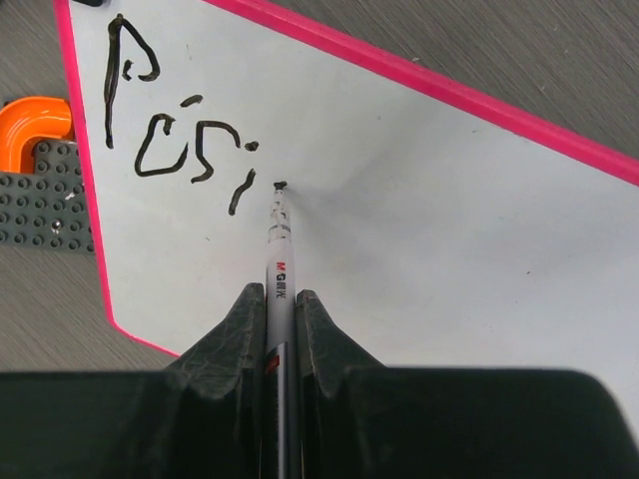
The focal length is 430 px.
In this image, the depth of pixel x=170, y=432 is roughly 0.04 m.
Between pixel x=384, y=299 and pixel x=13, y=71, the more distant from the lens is pixel x=13, y=71.
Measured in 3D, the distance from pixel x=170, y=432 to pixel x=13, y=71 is 0.43 m.
